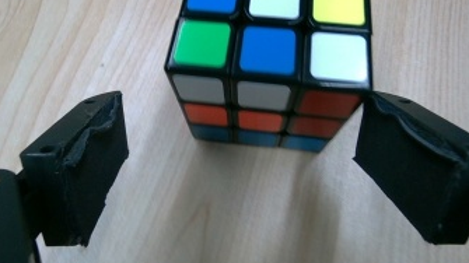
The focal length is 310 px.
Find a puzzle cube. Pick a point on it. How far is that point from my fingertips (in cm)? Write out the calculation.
Where the fingertips would meet: at (248, 121), depth ≈ 11.2 cm
Puzzle cube: at (270, 53), depth ≈ 7.9 cm
Forward = object depth - fingertip depth = 7.9 - 11.2 = -3.3 cm
Right of the fingertips ≈ 0.3 cm
Down from the fingertips ≈ -1.8 cm
Straight-line distance = √(forward² + right² + down²) = √((-3.3)² + 0.3² + (-1.8)²) = 3.8 cm
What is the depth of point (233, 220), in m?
0.119
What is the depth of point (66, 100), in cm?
14.7
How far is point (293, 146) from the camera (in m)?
0.125
